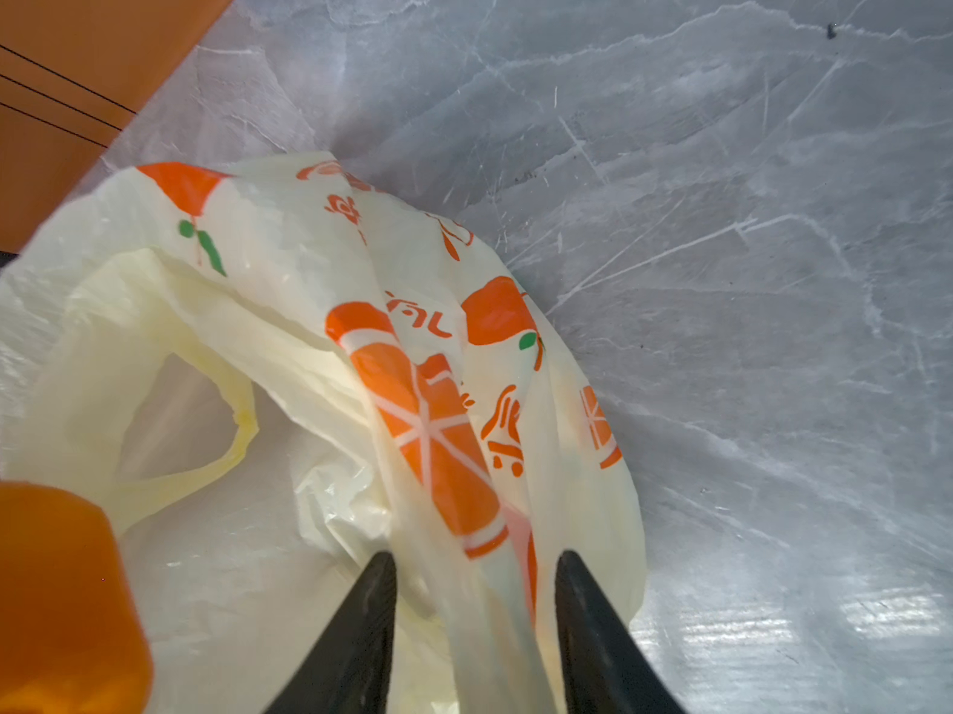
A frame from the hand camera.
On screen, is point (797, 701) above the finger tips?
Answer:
no
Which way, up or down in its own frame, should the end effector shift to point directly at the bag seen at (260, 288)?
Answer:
up
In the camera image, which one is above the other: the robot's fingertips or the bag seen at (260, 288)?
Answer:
the bag seen at (260, 288)
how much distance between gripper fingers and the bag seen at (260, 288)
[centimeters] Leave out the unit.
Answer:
8.6
